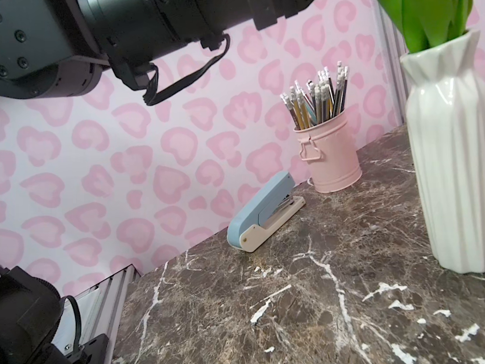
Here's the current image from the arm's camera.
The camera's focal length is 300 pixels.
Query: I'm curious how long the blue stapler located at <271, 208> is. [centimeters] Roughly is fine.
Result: 15
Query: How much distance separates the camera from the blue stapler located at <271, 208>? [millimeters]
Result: 483
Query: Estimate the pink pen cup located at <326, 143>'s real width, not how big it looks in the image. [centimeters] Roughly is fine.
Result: 9
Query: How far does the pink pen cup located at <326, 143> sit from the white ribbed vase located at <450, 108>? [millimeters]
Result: 286
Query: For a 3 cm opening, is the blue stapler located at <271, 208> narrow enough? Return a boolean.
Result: false
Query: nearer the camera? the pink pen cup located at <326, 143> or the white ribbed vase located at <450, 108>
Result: white ribbed vase
